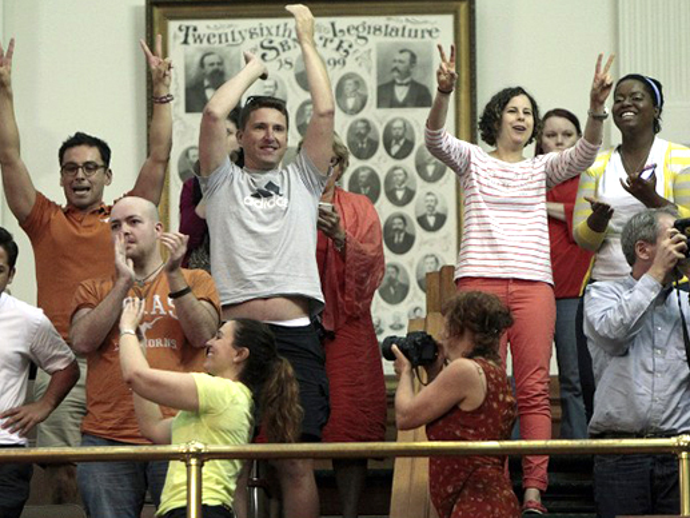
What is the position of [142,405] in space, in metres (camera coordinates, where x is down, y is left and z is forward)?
(0.48, 0.67, 11.13)

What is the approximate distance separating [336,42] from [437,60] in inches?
24.2

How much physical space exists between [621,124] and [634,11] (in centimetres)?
596

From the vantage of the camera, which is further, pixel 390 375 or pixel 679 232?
pixel 390 375

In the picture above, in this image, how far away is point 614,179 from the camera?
46.7ft

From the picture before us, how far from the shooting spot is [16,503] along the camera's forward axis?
12140 mm

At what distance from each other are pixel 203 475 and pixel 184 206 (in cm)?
409

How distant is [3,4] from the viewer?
67.5ft

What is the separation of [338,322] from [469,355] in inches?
108

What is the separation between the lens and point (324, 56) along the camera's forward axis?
20.3 m

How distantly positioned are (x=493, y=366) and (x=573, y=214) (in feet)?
12.0

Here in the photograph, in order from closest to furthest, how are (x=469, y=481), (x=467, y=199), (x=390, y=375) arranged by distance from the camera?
1. (x=469, y=481)
2. (x=467, y=199)
3. (x=390, y=375)

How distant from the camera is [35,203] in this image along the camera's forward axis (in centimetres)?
1428

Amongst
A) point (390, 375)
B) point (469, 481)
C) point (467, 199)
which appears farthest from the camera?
point (390, 375)

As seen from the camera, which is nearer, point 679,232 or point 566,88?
point 679,232

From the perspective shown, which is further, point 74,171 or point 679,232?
point 74,171

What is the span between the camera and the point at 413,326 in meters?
17.2

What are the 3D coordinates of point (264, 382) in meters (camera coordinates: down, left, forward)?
(0.39, 0.26, 10.85)

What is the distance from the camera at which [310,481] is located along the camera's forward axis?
1213cm

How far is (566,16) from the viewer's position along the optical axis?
20321 mm

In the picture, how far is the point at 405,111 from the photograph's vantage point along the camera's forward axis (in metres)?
20.2

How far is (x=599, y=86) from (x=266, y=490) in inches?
87.8

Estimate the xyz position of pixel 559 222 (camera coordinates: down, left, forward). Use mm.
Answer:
(-168, -982, 15495)
